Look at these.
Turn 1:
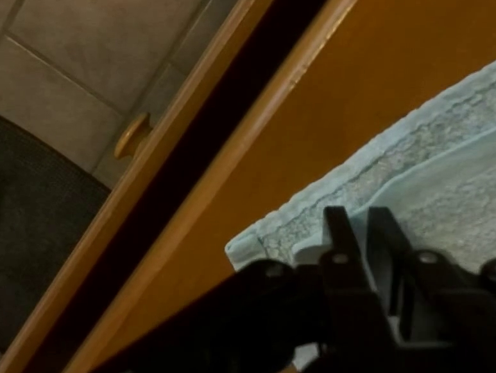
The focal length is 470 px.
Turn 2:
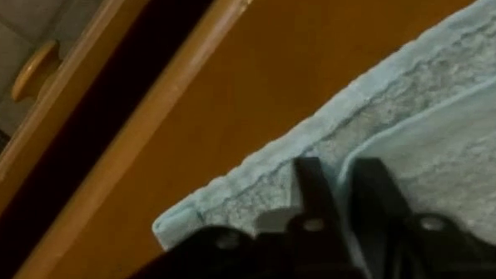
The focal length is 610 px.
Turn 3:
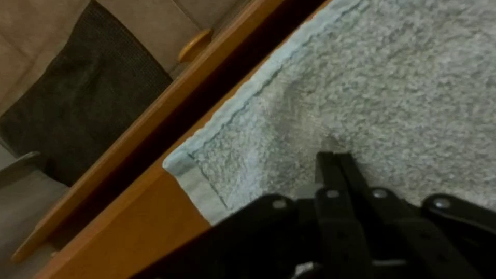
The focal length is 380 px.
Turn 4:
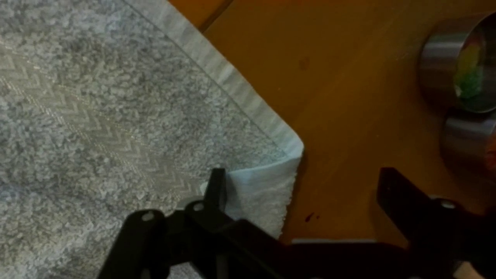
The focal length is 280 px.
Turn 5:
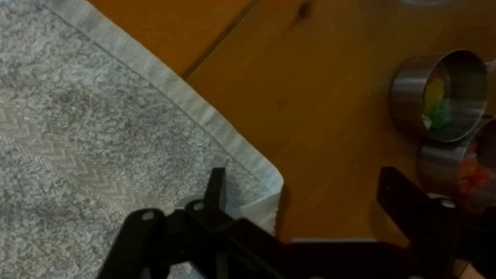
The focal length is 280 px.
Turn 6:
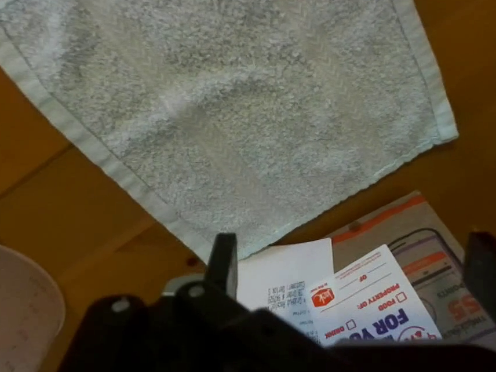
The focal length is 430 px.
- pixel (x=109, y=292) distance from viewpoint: 35.1 centimeters
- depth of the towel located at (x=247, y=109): 29.0 centimeters
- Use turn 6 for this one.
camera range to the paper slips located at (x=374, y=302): 26.5 centimeters
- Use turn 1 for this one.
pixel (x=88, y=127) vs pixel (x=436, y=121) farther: pixel (x=88, y=127)
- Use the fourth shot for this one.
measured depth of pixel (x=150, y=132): 14.4 centimeters
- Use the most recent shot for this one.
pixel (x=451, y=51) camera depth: 29.1 centimeters
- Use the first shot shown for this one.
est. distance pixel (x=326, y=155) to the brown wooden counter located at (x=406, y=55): 4.8 centimeters
